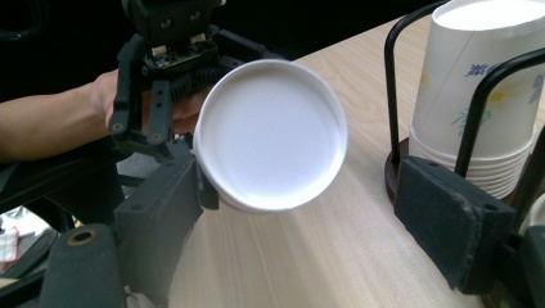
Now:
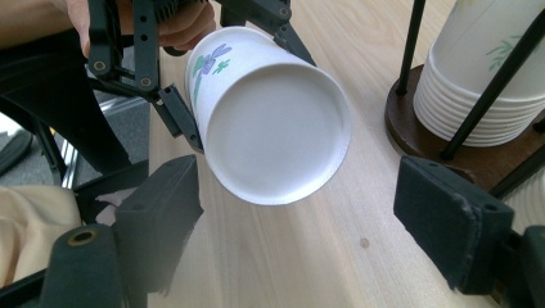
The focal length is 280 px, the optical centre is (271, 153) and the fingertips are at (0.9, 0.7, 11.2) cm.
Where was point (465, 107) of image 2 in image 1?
[450, 168]
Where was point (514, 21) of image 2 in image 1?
[462, 97]
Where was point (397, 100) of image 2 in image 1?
[394, 169]
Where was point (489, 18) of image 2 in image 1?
[443, 96]
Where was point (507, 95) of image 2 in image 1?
[482, 154]
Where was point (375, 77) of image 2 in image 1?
[372, 150]
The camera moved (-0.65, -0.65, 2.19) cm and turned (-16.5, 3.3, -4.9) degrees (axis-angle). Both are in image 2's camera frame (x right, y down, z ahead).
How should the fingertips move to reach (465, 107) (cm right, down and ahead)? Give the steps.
Same point in image 1: (450, 168)
Lens distortion: small
With the camera's turn undone = (450, 168) rotated by (16.5, -3.3, 4.9) degrees = (433, 102)
Parallax in x = 433 - 465 = -32 px
Pixels from centre = 433 - 271 = 162 px
Depth = (focal length * move right - pixels from centre * move ahead) / parallax = (280 * (-0.65) - 162 * 2.19) / (-32) = (-182 - 354.78) / (-32) = -536.78 / (-32) = 16.8 cm
Right of the camera: about 11.8 cm
Down from the camera: about -2.8 cm
Offset = (right, down, depth) - fingertips = (11.8, -2.8, 16.8) - (0.9, 0.7, 11.2) = (10.9, -3.5, 5.6) cm
Would closing now pinch that exact spot? no
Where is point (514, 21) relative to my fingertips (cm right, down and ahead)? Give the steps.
Same point in image 1: (462, 97)
Lens distortion: small
With the camera's turn undone = (462, 97) rotated by (16.5, -3.3, 4.9) degrees = (464, 27)
Parallax in x = 464 - 514 = -50 px
Pixels from centre = 464 - 271 = 193 px
Depth = (focal length * move right - pixels from centre * move ahead) / parallax = (280 * (-0.65) - 193 * 2.19) / (-50) = (-182 - 422.67) / (-50) = -604.67 / (-50) = 12.1 cm
Right of the camera = (x - centre x) * depth / focal length = (514 - 271) * 12.1 / 280 = 10.5 cm
Down from the camera = (y - centre y) * depth / focal length = (21 - 153) * 12.1 / 280 = -5.7 cm
Offset = (right, down, depth) - fingertips = (10.5, -5.7, 12.1) - (0.9, 0.7, 11.2) = (9.6, -6.4, 0.9) cm
Would closing now pinch that exact spot? no
